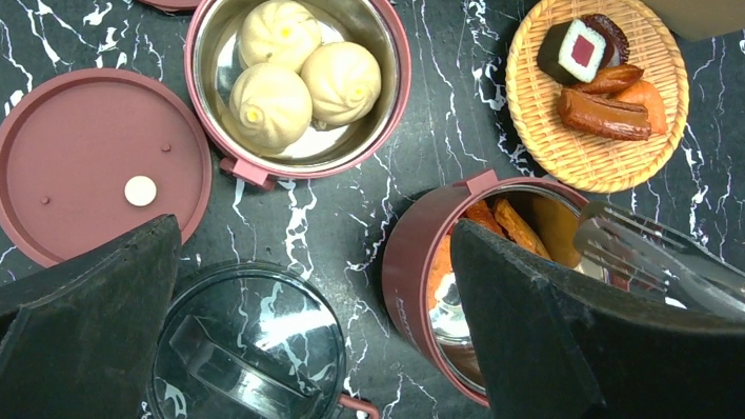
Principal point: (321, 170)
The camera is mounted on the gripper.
With axes x forward, y left, z up, give the vector in centimetres that goes from the camera to the handle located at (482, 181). Answer: (27.7, -9.8, -0.7)
Assuming camera axes x forward, y left, z up, what's the position vector of the maroon lid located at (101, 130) with respect to the gripper fingertips, in centimetres? Answer: (16.9, 15.2, 4.6)
